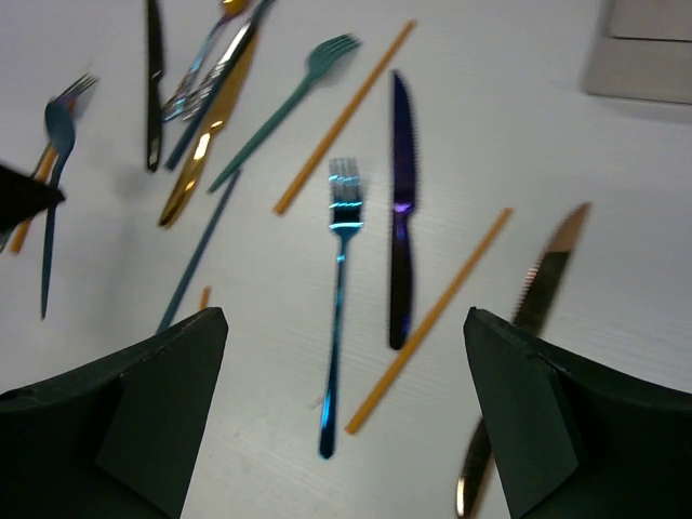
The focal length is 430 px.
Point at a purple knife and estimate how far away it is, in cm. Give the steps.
Location: (401, 250)
Edges: (401, 347), (405, 86)
Size in pixels = sqrt((405 - 401)^2 + (347 - 86)^2) = 261 px
True size: about 19.7 cm
Distance = focal length * true size / size in pixels = 430 * 19.7 / 261 = 32.5 cm
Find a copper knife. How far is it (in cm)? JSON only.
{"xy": [540, 292], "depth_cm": 27.2}
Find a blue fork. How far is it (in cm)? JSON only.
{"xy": [336, 292], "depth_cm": 31.4}
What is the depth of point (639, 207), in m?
0.264
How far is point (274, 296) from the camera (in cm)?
32.9
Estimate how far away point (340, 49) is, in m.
0.345
